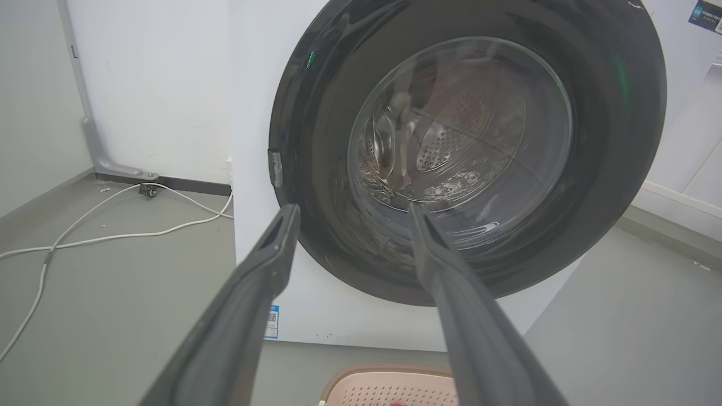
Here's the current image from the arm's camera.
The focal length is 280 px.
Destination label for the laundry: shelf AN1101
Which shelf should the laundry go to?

Shelf AN1101

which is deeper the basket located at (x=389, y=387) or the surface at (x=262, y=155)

It would be the basket located at (x=389, y=387).

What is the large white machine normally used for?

Washing clothes

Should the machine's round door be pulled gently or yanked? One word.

Gently

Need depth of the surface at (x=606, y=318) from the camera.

It's roughly 80.2cm from the lens.

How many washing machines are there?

There is one washing machine.

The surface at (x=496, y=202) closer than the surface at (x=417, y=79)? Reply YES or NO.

NO.

